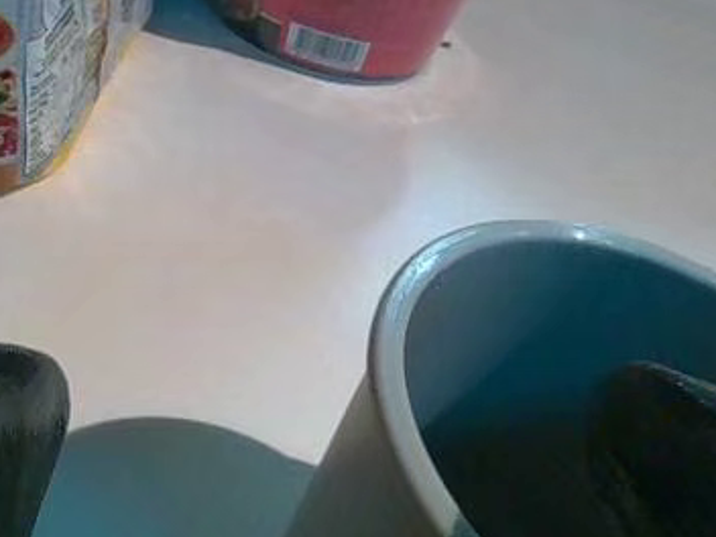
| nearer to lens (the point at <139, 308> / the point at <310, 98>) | The point at <139, 308> |
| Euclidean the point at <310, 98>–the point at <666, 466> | 251 millimeters |
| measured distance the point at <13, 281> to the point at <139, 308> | 33 millimeters |
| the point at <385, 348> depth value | 109 millimeters |
